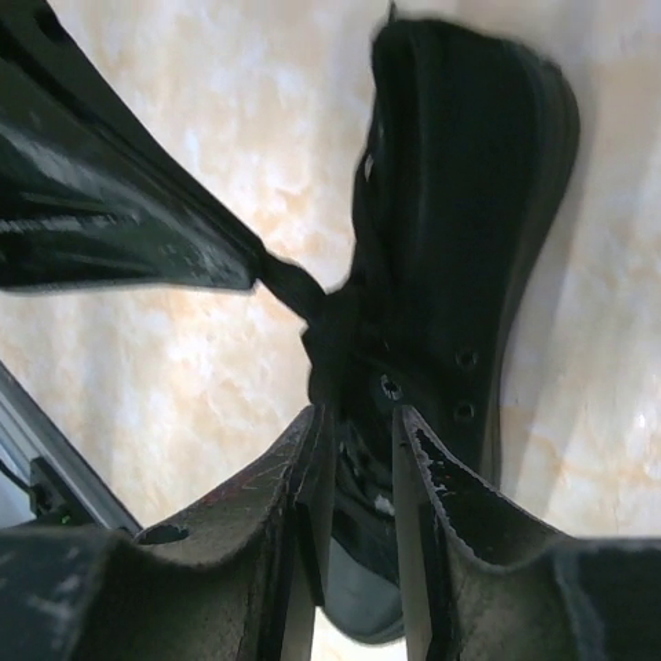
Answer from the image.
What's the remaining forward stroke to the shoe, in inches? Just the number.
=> 2.7
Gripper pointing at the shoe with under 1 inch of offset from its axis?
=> no
